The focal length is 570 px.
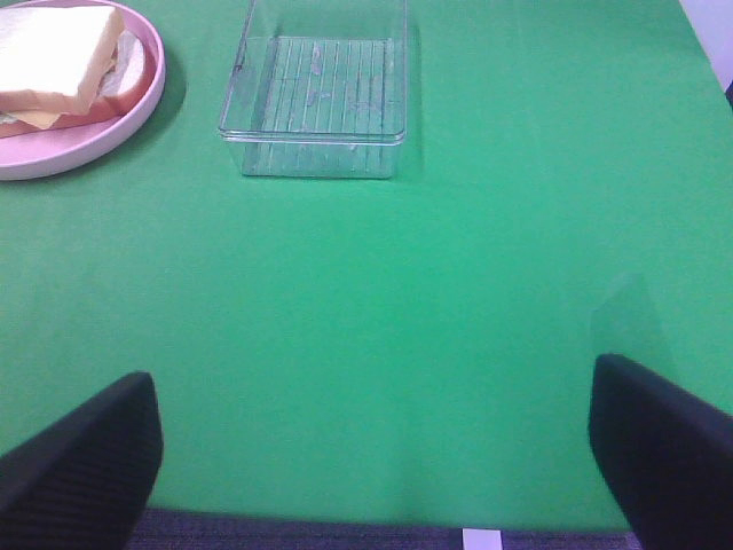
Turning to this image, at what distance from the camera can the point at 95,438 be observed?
9.4 cm

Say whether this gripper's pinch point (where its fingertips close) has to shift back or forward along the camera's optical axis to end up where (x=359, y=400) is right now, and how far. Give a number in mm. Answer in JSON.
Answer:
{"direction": "forward", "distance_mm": 214}

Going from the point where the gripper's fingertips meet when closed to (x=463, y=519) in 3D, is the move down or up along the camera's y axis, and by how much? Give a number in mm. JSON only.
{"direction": "down", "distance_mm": 106}

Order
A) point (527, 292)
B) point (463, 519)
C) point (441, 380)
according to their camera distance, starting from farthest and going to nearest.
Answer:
point (527, 292) > point (441, 380) > point (463, 519)

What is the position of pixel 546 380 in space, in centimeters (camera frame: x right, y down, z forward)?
(10.7, 7.5, 34.2)

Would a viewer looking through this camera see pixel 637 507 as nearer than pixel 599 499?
Yes

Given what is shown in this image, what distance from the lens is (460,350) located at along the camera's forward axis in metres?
0.35

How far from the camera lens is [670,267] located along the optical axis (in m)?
0.39

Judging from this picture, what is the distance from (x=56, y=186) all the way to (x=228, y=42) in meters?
0.20

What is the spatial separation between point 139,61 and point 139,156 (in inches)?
3.29

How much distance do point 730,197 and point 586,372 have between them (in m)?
0.19

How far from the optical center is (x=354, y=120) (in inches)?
18.14

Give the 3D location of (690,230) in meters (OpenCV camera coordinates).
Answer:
(0.226, -0.017, 0.404)

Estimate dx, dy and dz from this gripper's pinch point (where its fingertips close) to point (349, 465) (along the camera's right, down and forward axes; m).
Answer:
(-0.009, 0.084, 0.194)

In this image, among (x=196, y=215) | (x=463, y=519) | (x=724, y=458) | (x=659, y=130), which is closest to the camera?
(x=724, y=458)

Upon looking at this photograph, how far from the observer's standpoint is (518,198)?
42.0 centimetres

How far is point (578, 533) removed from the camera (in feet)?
0.97

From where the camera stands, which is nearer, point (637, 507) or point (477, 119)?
point (637, 507)

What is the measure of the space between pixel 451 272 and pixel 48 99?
1.073 feet

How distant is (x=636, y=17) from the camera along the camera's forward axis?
539 millimetres

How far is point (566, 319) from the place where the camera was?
0.36 meters

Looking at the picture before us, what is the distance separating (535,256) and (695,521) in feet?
1.03

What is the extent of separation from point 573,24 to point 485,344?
0.34m

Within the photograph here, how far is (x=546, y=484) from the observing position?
30.9cm

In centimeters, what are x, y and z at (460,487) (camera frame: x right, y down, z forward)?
(5.1, 12.4, 30.8)

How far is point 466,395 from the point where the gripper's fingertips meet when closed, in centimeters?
23.0

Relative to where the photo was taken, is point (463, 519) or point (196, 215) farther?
point (196, 215)
